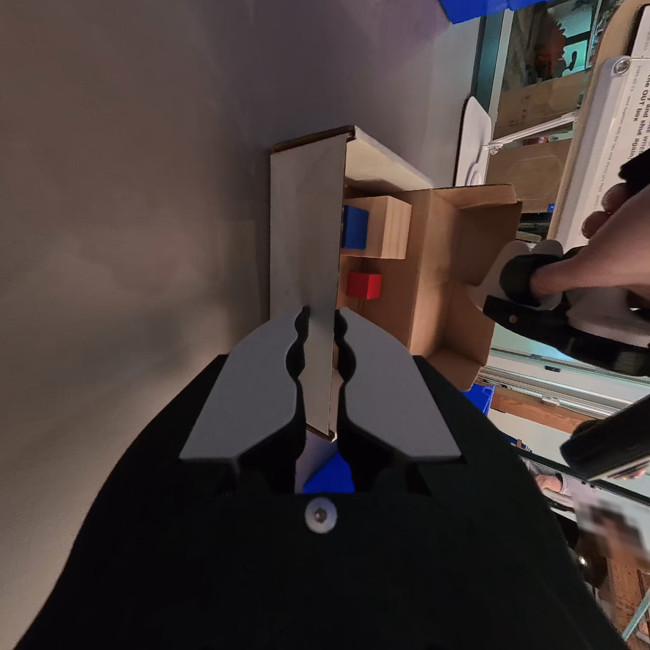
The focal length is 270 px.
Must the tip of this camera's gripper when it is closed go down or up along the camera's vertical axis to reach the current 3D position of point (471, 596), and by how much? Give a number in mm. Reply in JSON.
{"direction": "down", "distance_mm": 47}

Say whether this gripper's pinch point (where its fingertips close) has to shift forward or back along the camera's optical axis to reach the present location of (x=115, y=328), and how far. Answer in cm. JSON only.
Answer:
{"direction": "back", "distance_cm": 3.7}

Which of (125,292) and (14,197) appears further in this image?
(125,292)

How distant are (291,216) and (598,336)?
182 millimetres

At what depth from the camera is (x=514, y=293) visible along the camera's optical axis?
198mm

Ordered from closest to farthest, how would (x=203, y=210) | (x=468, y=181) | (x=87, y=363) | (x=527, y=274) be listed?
(x=87, y=363), (x=203, y=210), (x=527, y=274), (x=468, y=181)

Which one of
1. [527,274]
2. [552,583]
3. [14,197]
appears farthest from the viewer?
[527,274]

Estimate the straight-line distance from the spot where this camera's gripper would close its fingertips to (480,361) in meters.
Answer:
0.20

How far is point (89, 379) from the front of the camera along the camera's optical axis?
0.346 ft

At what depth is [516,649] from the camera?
3.7 centimetres

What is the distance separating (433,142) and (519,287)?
206mm

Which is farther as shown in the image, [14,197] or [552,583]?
[14,197]

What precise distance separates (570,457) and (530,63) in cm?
646.5

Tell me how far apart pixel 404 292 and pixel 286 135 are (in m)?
0.13

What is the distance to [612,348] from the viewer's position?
0.15m

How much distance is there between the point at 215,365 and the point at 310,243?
2.89 inches

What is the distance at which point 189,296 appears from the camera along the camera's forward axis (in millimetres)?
129

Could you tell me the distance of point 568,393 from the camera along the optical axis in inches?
145.44

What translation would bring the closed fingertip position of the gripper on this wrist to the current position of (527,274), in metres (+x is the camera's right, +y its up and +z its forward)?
(0.141, 0.028, 0.043)

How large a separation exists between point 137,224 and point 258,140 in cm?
7.5

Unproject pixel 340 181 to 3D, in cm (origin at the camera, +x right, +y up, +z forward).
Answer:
(0.7, 6.1, 11.5)

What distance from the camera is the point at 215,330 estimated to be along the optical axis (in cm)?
14.2

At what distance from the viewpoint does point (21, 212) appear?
0.274 feet

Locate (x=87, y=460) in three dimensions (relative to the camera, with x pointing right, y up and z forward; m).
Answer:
(-0.096, -0.055, 0.110)

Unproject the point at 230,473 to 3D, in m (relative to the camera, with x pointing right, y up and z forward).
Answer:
(-0.022, -0.034, 0.062)

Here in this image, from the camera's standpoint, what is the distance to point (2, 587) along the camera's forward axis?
3.85 inches

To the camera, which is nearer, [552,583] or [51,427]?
[552,583]
